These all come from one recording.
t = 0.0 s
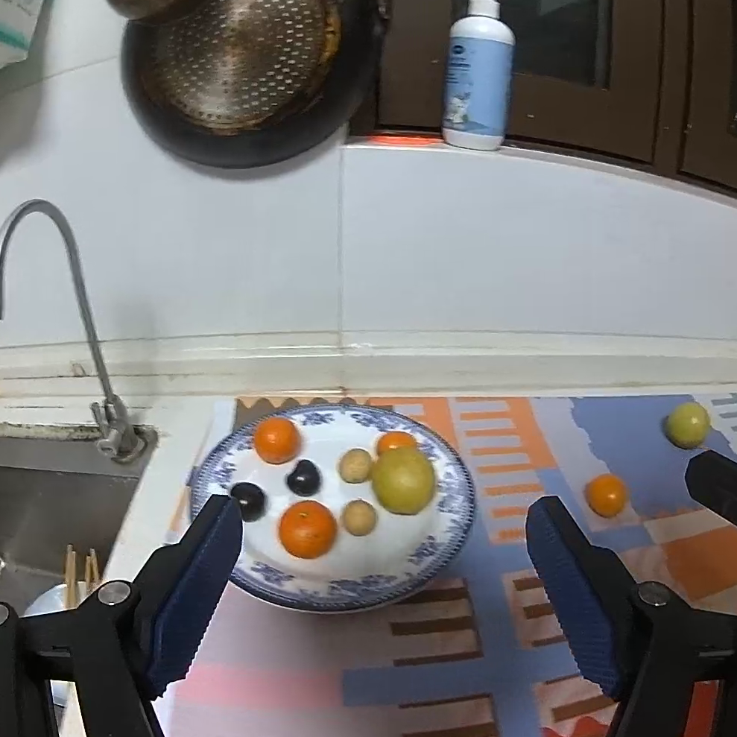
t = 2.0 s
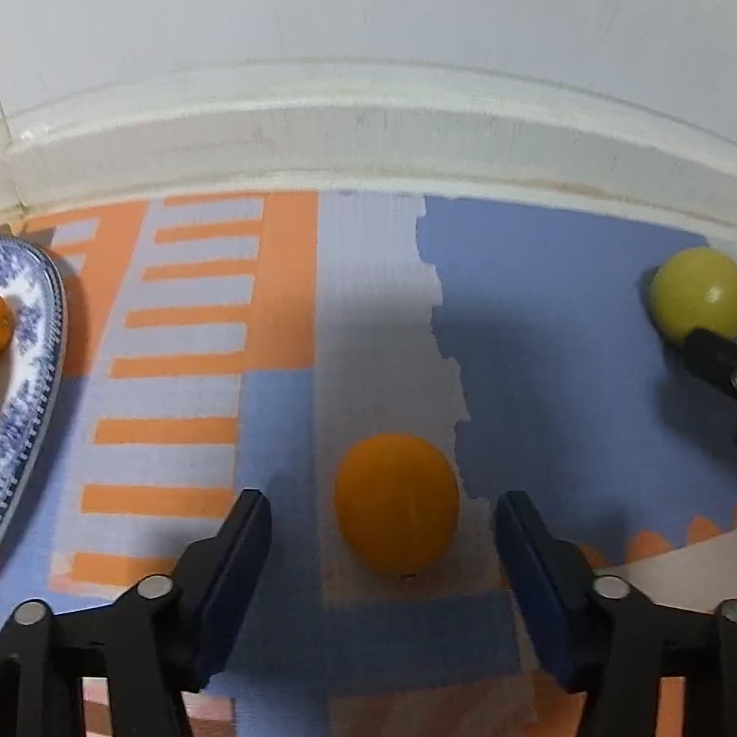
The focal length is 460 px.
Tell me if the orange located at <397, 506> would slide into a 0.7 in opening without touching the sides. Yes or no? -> no
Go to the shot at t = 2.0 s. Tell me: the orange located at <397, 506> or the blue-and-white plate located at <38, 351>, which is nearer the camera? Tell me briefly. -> Should be the orange.
